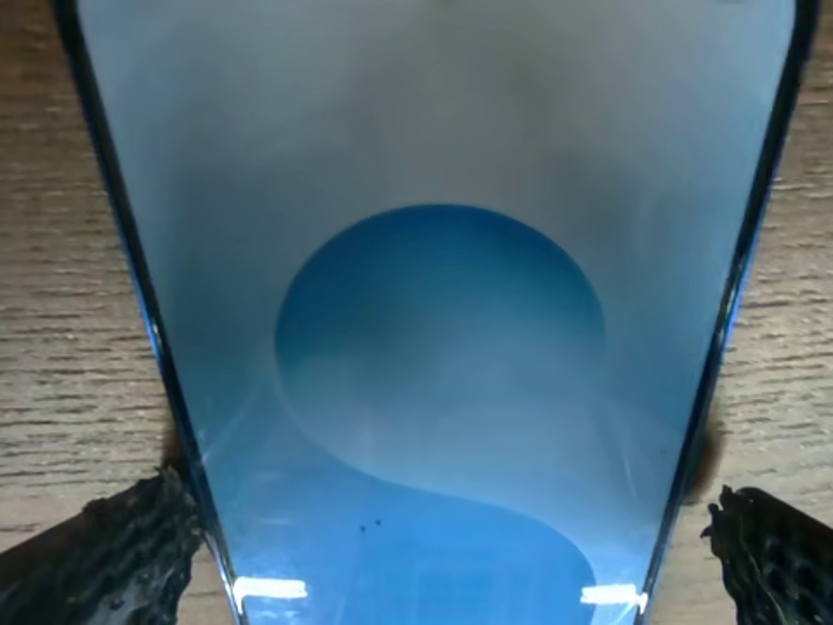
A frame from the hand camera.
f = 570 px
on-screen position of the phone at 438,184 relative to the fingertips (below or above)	above
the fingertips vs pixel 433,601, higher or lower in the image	higher
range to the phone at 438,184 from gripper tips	6 centimetres
